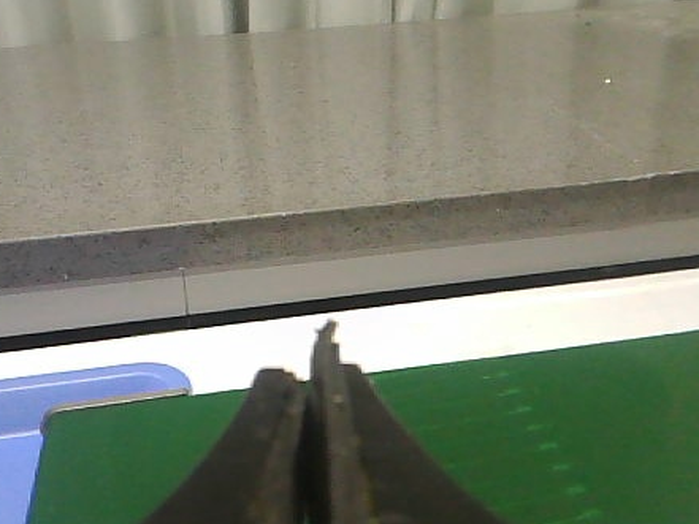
Operator: in the picture how much farther away the spot at pixel (471, 130) is than the spot at pixel (569, 320)
Use m. Number only.
Robot: 0.118
Operator: Distance of the spot at pixel (471, 130) relative to the spot at pixel (225, 459), in m? Number only.
Robot: 0.676
Operator: Tell me how far it is between the spot at pixel (81, 458) and the spot at pixel (642, 477). Use m. Number only.
Robot: 0.277
Operator: What depth does the camera see the spot at pixel (81, 458) at, in m? Number only.
Robot: 0.397
Operator: The spot at pixel (449, 412) is how far from the camera, in m? Number only.
Robot: 0.426
Operator: How far off is the spot at pixel (225, 459) from whoever took this picture, in m? Number only.
Robot: 0.090
